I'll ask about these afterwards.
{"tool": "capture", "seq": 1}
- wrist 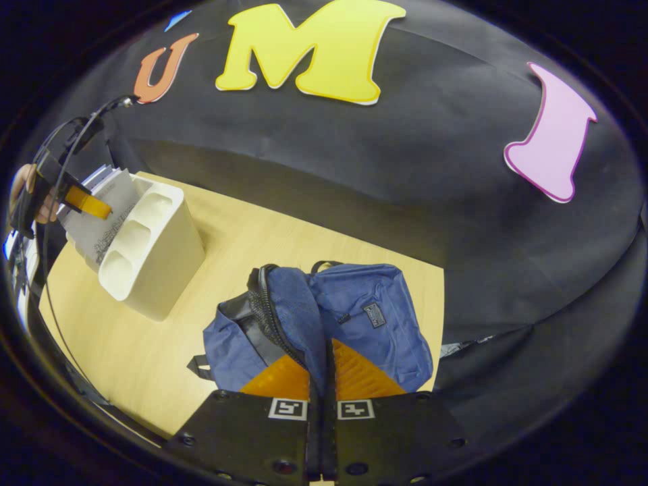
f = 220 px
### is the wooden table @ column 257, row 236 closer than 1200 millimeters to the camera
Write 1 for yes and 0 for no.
1

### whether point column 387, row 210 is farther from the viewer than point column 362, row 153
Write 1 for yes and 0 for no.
1

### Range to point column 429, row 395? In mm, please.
64

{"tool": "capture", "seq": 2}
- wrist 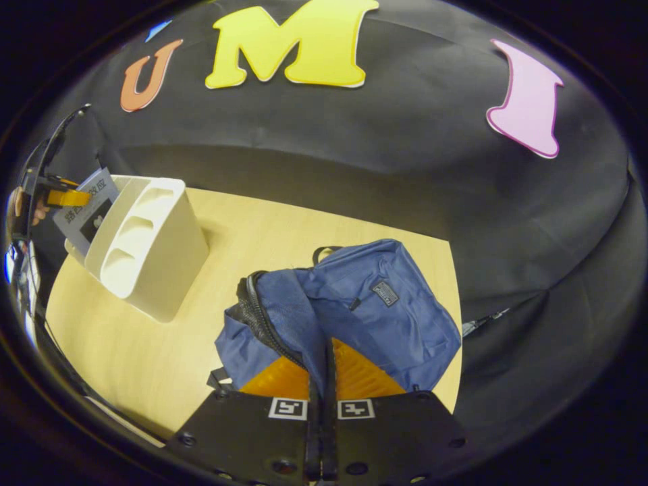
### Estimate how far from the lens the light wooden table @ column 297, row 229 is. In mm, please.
533

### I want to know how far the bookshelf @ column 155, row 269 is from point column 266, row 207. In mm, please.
353

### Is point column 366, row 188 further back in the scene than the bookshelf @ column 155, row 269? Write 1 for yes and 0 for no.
1

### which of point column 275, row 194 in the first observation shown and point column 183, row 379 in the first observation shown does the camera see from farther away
point column 275, row 194 in the first observation shown

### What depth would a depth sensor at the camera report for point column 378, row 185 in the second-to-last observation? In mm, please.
419

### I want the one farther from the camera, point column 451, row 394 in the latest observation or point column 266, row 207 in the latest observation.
point column 266, row 207 in the latest observation

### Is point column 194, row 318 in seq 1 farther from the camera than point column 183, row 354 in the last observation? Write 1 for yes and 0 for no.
1

